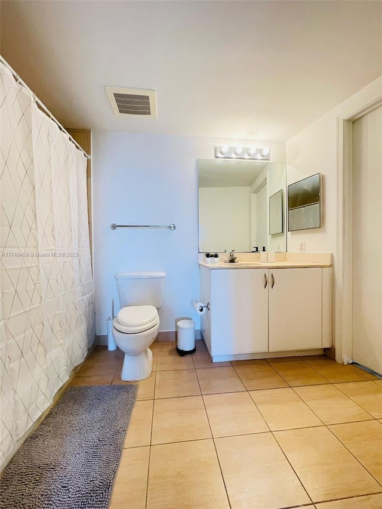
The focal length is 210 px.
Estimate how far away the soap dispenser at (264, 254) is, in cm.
231.6
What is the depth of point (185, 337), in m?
1.959
